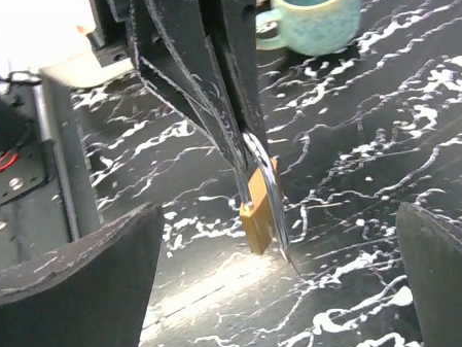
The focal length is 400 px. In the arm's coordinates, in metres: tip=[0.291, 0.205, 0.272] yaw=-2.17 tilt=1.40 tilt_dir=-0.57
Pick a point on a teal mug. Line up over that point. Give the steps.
Teal mug: pixel (314, 13)
Where the gripper would land: (332, 316)
Offset right in the image ≈ 0.006 m (as if seen from straight overhead; perspective puts the point's pixel left of the landing spot)
Offset up in the image ≈ 0.302 m
Image right, in the arm's axes = (cos(yaw), sin(yaw)) = (cos(-2.17), sin(-2.17)) = (-0.564, -0.826)
Image up, in the arm's axes = (-sin(yaw), cos(yaw)) = (0.826, -0.564)
Move = offset right × image right + offset up × image up = 0.006 × (-0.564, -0.826) + 0.302 × (0.826, -0.564) = (0.246, -0.175) m
Target = tip + move = (0.291, 0.205) + (0.246, -0.175) = (0.537, 0.030) m
Length of the move = √(0.246² + (-0.175)²) = 0.302 m
Lined up before the move (within 0.02 m)? 0.302 ≥ 0.02, so no
